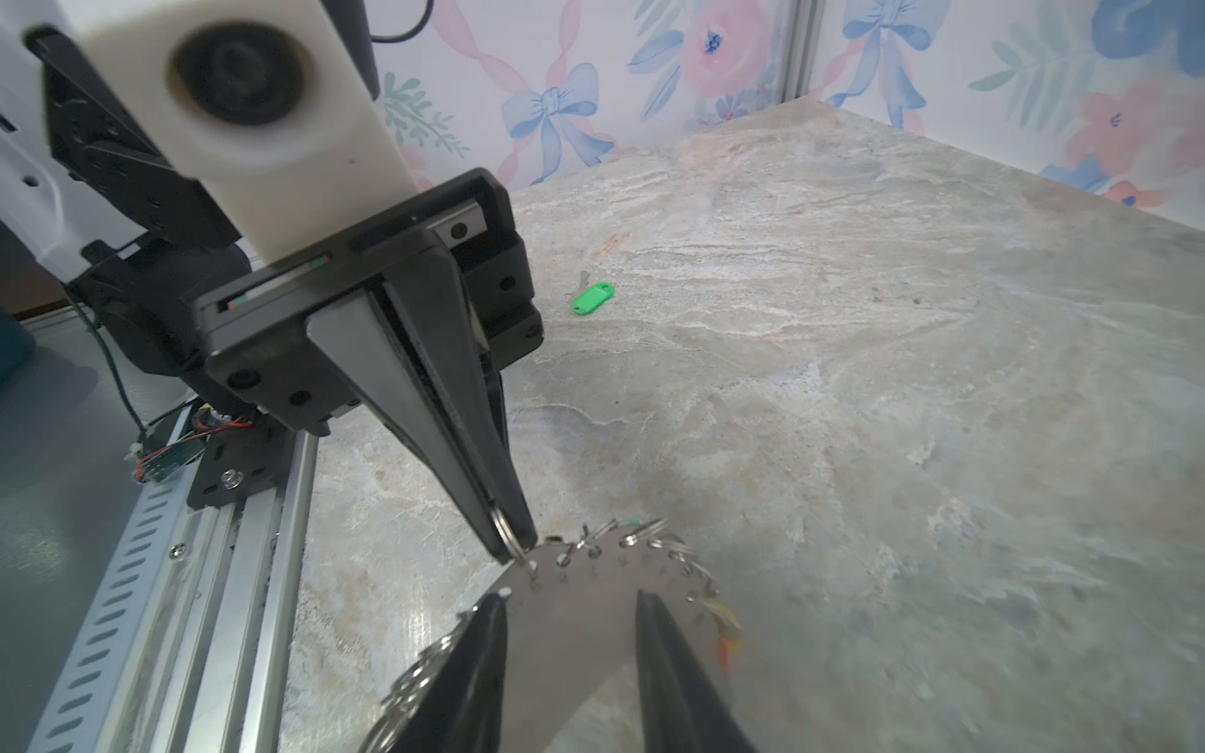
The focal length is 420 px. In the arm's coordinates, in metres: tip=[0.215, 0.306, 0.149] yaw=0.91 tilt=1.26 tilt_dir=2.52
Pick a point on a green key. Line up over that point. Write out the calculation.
Green key: at (592, 299)
Spot straight below the gripper: (608, 726)
Offset right in the image ≈ 0.007 m, ignoring height (the point only appears left of the landing spot because of the viewpoint)
Offset up in the image ≈ 0.296 m
Image right, in the arm's axes = (cos(yaw), sin(yaw)) = (cos(0.91), sin(0.91)) = (0.614, 0.790)
Image up, in the arm's axes = (-sin(yaw), cos(yaw)) = (-0.790, 0.614)
Move = offset right × image right + offset up × image up = 0.007 × (0.614, 0.790) + 0.296 × (-0.790, 0.614) = (-0.230, 0.187) m
Target = tip + move = (0.215, 0.306) + (-0.230, 0.187) = (-0.015, 0.493) m
Length of the move = √((-0.230)² + 0.187²) = 0.296 m
Lined up to begin with (within 0.02 m)? 0.296 ≥ 0.02, so no
